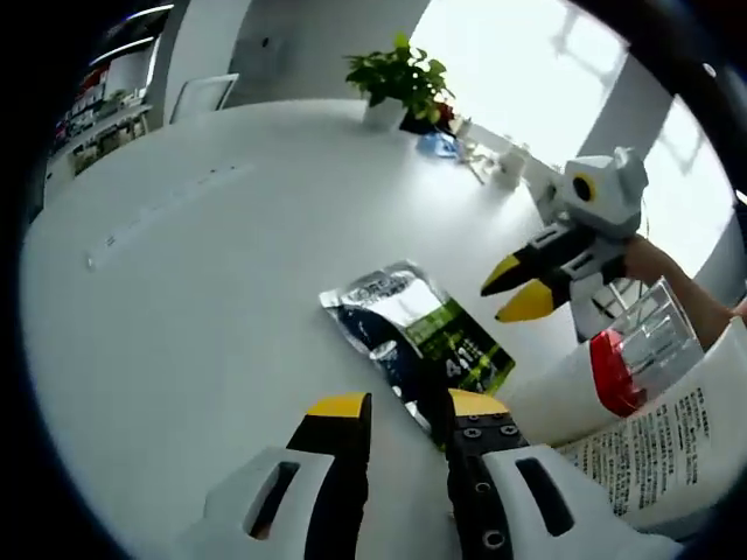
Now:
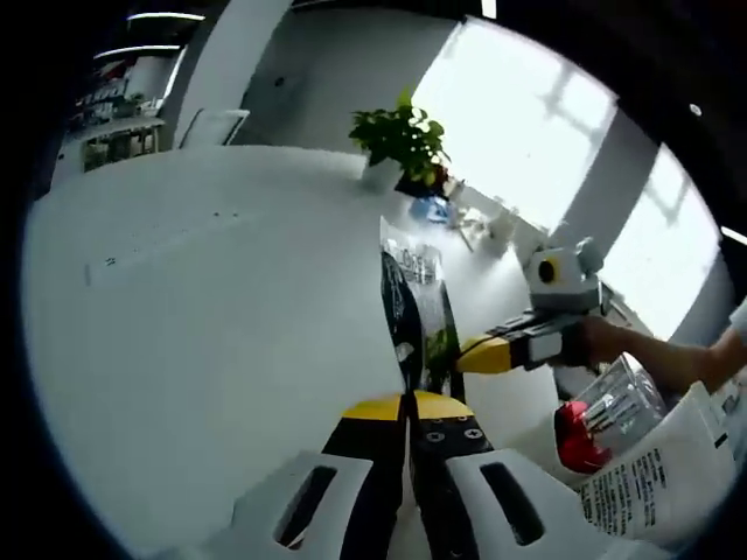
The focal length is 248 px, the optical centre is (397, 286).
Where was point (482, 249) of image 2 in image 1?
[494, 182]
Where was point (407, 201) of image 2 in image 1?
[413, 139]
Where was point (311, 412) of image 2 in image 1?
[321, 354]
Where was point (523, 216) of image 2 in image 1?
[533, 154]
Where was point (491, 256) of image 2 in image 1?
[504, 189]
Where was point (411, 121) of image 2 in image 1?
[410, 61]
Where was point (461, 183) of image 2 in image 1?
[468, 121]
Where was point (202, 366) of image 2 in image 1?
[205, 321]
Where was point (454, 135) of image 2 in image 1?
[457, 75]
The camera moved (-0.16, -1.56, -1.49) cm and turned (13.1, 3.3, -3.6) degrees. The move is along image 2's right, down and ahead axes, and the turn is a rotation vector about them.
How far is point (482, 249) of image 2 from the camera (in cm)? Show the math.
Same point in image 1: (494, 182)
Lens distortion: too large to triangulate
Depth by eye ≈ 78.0 cm
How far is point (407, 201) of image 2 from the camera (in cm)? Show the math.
Same point in image 1: (413, 139)
Lens distortion: too large to triangulate
Depth by eye ≈ 88.2 cm
